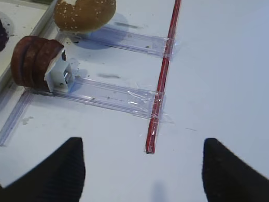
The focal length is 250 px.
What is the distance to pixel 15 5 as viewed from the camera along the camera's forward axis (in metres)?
0.420

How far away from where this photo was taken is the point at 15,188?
0.079m

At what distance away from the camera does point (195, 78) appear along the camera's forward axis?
36.4 centimetres

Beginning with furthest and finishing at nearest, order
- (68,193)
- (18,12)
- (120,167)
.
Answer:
(18,12) → (120,167) → (68,193)

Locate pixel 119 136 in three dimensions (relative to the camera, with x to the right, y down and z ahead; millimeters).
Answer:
(-17, 42, 309)

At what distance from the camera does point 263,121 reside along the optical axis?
331mm

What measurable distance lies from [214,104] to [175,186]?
0.126 m

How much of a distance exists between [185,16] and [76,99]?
0.246 metres

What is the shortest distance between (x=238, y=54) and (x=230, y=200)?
35.1cm

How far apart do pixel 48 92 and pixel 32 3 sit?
0.192m

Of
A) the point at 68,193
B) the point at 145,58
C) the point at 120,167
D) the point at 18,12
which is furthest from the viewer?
the point at 18,12

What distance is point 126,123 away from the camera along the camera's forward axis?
319 mm

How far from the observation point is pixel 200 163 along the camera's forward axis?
0.297 meters

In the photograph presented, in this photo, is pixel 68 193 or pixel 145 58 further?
pixel 145 58

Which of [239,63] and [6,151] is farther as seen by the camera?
[239,63]

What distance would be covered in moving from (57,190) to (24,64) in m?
0.237

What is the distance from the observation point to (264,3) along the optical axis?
47.2 cm

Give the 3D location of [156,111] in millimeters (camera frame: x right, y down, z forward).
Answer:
(29, 13, 331)

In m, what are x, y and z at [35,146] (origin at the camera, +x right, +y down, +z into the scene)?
(-0.112, 0.051, 0.297)

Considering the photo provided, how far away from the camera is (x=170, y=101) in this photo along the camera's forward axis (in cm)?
34.0

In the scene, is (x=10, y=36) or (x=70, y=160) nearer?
(x=70, y=160)

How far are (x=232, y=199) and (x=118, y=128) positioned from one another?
0.235 m

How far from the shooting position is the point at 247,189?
7.6 centimetres
